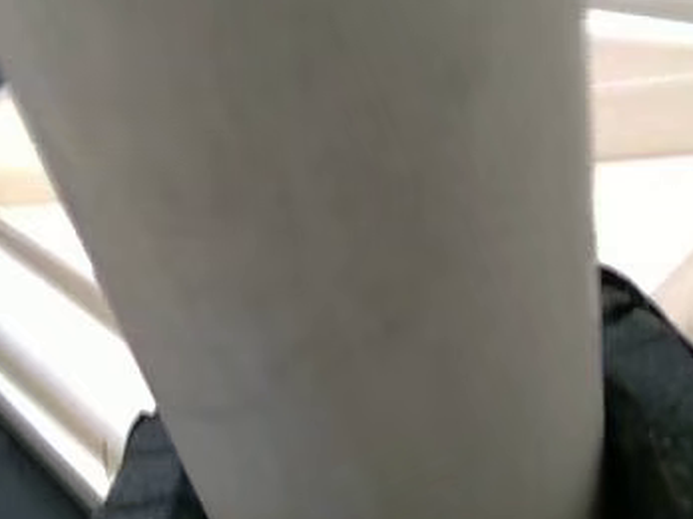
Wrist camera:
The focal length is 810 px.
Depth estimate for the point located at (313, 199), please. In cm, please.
The picture puts the point located at (313, 199) at a depth of 5.0 centimetres.
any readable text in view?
No, none visible.
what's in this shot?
A blurry, plain grey surface very close to the camera fills most of the frame, with dark material at the lower corners and a bright, washed-out background on both sides.
